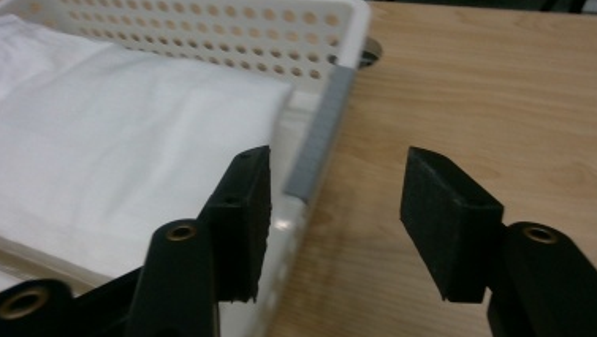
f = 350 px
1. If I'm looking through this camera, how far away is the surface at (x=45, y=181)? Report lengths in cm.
18.3 cm
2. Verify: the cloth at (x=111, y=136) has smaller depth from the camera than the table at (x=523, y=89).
Yes
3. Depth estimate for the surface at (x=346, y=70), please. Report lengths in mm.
173 mm
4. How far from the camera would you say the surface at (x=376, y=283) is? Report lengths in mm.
193 mm
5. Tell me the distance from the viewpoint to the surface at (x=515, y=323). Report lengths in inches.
2.6 in
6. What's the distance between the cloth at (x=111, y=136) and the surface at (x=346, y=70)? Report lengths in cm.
13.3 cm
